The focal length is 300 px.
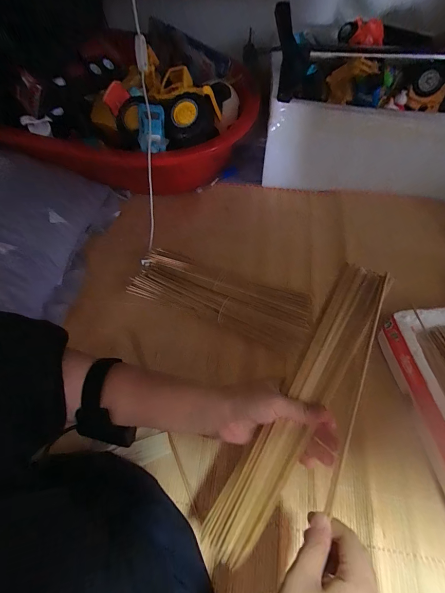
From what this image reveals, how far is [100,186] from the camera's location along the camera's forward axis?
0.781m

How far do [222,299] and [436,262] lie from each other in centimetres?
49.3

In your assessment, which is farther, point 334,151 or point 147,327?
point 334,151

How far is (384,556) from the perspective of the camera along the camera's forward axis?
37.1 cm

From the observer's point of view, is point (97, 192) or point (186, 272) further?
point (97, 192)

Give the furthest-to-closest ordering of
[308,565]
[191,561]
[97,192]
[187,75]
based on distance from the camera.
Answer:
[97,192], [187,75], [191,561], [308,565]

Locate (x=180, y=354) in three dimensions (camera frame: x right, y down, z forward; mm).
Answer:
(-78, 107, 547)

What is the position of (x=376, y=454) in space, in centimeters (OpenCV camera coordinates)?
(22.1, 22.7, 42.7)

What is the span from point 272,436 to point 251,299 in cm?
30.7

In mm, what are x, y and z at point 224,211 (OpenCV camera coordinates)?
(5, -222, 779)

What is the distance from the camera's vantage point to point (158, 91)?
62.5cm

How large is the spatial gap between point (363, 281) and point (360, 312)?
0.127ft

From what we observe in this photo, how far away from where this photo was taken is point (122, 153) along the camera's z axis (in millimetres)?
656

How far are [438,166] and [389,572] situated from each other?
30.43 inches

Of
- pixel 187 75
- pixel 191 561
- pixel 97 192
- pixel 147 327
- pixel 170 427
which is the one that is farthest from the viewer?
pixel 97 192

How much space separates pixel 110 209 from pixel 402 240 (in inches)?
28.03

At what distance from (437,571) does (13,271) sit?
2.697 feet

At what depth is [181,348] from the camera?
55.2 cm

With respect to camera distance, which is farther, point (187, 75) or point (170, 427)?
point (187, 75)

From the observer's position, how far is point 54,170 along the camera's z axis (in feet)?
2.420

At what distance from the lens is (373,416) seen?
46.0 cm

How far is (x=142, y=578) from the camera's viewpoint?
1.058 ft

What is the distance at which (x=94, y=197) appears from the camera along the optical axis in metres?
0.756
